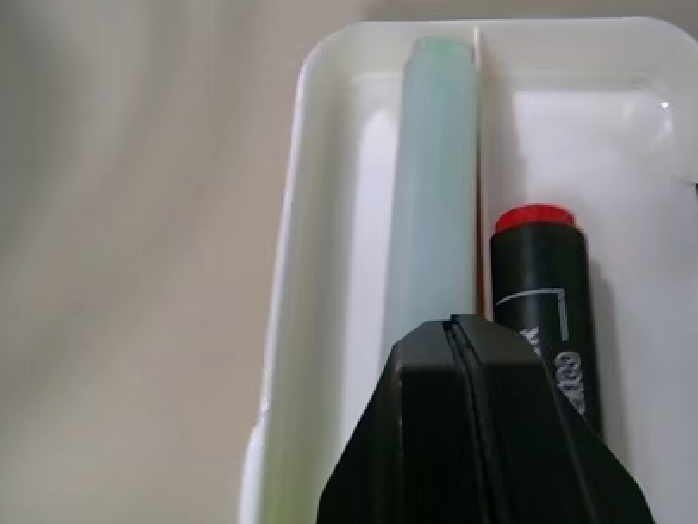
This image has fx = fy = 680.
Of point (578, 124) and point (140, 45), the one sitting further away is point (140, 45).
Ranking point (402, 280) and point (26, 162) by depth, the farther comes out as point (26, 162).
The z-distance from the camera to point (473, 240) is 12 cm.
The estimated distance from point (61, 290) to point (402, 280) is 7 cm.
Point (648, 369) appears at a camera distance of 12 cm.
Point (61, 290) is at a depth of 14 cm.
